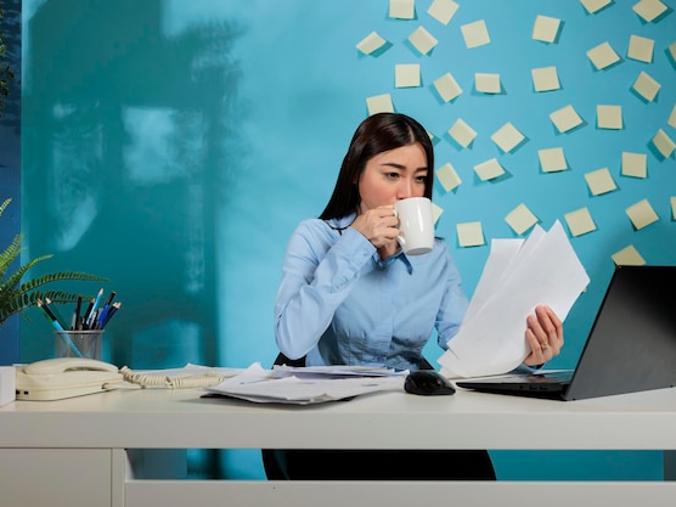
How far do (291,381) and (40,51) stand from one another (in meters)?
1.69

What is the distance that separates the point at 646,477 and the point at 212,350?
128cm

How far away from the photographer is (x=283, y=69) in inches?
93.5

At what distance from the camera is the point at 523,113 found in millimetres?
2369

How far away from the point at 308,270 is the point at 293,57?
3.10 feet

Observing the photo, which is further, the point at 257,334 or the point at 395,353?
the point at 257,334

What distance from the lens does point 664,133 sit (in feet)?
7.75

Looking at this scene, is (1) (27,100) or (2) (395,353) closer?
(2) (395,353)

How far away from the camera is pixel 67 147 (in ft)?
7.82

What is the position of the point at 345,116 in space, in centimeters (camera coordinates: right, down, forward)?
(2, -40, 237)

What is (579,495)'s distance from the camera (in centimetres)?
88

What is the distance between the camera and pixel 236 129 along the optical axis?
2.37m

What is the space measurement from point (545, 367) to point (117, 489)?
1.65 metres

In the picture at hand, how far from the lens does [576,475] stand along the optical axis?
2.35 meters

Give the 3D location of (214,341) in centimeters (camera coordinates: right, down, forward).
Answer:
(-36, 25, 236)

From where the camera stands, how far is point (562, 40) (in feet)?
7.80

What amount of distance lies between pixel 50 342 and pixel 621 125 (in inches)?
69.9

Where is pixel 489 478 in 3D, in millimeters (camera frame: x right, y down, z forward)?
(257, 383, 1400)

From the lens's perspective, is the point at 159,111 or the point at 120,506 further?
the point at 159,111

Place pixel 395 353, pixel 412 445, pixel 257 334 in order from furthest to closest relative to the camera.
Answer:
1. pixel 257 334
2. pixel 395 353
3. pixel 412 445

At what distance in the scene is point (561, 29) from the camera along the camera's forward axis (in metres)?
2.38

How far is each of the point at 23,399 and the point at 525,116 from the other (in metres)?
1.74

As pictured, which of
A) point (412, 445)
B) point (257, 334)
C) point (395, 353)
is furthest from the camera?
point (257, 334)
